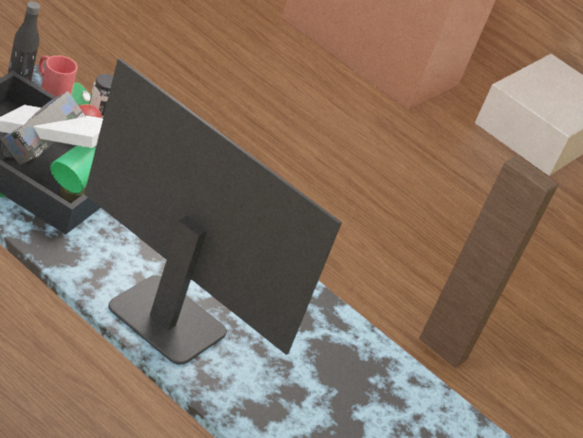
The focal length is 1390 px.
The distance from the camera to the bottle at pixel (25,44) is 10.9 ft.
Looking through the camera, the cup at pixel (73,168) is about 10.0 ft away.
The box at pixel (28,137) has a depth from the camera of 10.1 ft.
Depth-wise, of the mug at pixel (57,74) and the spot at (521,96), the nearer is the mug at pixel (57,74).
